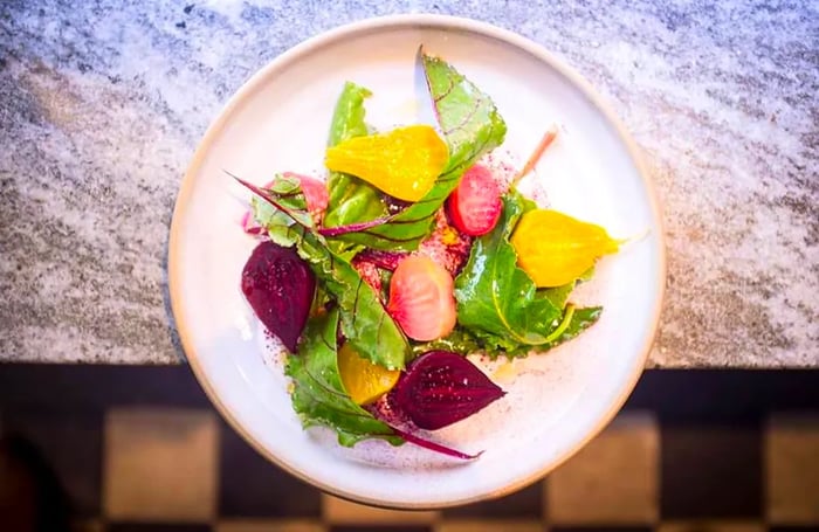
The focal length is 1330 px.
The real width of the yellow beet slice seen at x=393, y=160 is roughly 3.0 centimetres.
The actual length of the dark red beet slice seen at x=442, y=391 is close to 4.8 centimetres.
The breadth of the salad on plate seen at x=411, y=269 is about 16.5 centimetres.
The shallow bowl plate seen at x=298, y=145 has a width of 22.8 centimetres.
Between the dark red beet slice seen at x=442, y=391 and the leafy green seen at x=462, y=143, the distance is 11.2 centimetres.
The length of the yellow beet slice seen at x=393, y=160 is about 5.4 centimetres.
